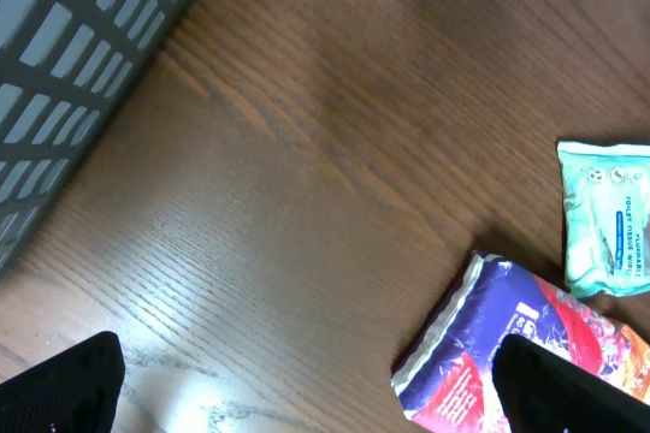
[request] gap between jaw tips and the green packet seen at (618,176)? Give it in cm. No need to be exact.
[reply] roughly 31 cm
